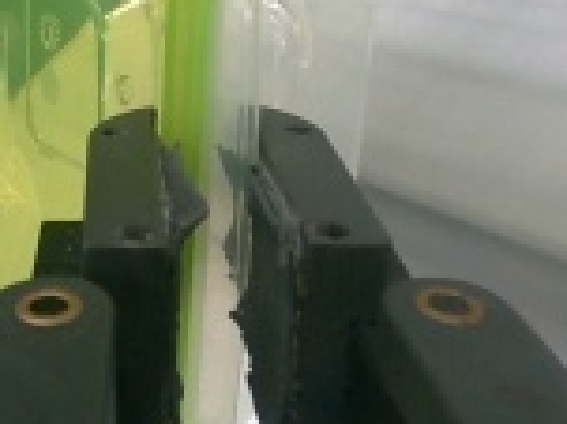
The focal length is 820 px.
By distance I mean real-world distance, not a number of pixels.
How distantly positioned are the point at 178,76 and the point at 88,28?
2.99 inches

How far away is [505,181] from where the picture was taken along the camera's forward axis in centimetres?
36.1

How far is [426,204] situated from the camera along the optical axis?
374 millimetres

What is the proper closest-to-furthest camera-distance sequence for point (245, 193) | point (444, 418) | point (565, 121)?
1. point (444, 418)
2. point (245, 193)
3. point (565, 121)

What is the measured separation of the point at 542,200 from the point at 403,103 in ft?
0.294

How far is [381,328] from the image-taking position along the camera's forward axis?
0.072m

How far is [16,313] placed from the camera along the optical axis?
6.7 centimetres

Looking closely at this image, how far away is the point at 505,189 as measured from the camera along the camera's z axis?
1.179 ft

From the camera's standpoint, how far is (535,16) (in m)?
0.412

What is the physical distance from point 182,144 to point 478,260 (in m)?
0.272

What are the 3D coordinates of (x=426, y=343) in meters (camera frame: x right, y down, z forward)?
(0.010, 0.010, 0.067)

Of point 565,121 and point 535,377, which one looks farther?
point 565,121

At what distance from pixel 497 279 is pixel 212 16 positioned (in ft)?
0.894

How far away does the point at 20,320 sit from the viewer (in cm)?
6.6

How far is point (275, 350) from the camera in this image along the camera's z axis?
0.266 feet

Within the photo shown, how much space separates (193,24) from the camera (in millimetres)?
90

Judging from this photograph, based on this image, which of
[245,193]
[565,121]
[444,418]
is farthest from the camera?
[565,121]

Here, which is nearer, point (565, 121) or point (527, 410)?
point (527, 410)

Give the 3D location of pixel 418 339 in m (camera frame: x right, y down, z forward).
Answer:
(0.010, 0.010, 0.067)

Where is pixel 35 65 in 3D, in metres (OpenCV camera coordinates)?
(-0.054, -0.032, 0.172)

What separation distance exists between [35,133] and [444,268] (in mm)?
216

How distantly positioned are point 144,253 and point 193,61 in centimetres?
2.7
